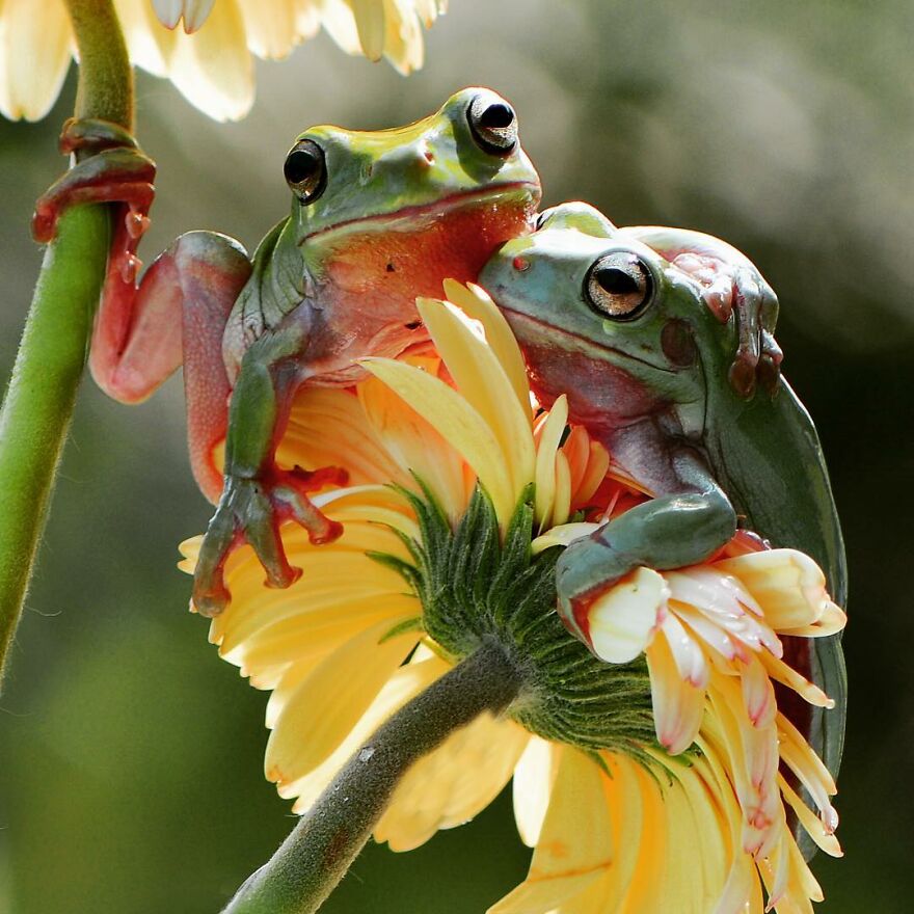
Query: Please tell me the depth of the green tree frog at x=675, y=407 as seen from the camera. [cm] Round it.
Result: about 22 centimeters
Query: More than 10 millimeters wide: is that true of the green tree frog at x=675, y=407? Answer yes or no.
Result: yes
